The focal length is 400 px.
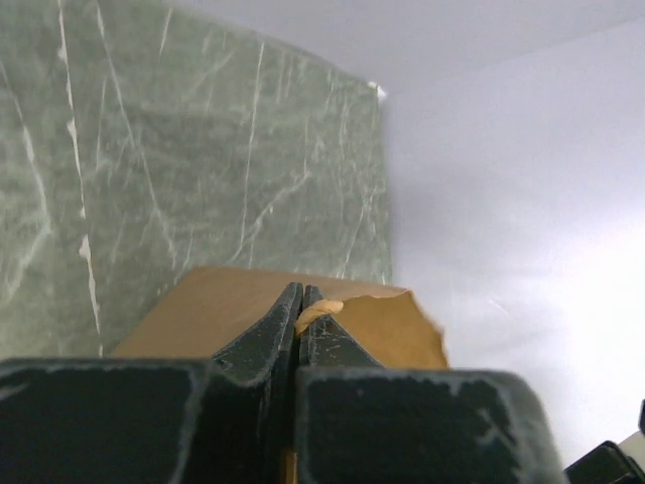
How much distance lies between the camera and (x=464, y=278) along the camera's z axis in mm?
811

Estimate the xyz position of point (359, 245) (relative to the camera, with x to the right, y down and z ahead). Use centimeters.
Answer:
(7.3, 0.1, 76.7)

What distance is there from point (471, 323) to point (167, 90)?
2.277ft

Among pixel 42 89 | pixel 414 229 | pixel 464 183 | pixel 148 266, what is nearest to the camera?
pixel 42 89

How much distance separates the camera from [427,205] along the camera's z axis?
0.844 m

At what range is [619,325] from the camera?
2.145 feet

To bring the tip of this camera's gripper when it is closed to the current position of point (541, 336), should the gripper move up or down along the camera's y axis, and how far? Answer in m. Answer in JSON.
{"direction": "down", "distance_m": 0.152}

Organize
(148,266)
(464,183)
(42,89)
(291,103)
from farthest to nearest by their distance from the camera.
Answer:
(464,183)
(291,103)
(148,266)
(42,89)

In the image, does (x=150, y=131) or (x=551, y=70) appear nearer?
(x=150, y=131)

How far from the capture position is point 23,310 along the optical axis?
0.353m

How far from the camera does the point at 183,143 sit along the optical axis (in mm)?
484

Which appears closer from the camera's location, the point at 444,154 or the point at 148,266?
the point at 148,266

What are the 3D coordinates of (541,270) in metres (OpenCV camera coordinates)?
(0.404, 0.048, 0.718)

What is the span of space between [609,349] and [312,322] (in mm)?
766

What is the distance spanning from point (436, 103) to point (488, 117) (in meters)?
0.111

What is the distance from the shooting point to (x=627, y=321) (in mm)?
646

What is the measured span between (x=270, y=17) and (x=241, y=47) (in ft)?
0.190

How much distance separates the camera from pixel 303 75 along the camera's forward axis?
2.166ft

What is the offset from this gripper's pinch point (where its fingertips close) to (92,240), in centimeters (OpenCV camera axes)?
(-23.5, -2.3, 25.0)

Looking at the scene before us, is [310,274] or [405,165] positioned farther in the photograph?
[405,165]

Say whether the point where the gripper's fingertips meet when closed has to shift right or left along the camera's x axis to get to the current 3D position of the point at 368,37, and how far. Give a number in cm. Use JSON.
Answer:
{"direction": "right", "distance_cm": 7.3}

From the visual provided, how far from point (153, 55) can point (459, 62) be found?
53.8 centimetres

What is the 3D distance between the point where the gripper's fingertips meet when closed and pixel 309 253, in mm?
507

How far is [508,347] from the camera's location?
2.529ft

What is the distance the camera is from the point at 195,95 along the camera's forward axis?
499 mm

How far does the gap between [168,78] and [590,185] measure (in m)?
0.670

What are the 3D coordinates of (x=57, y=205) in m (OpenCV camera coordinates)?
(-0.254, -0.038, 0.377)
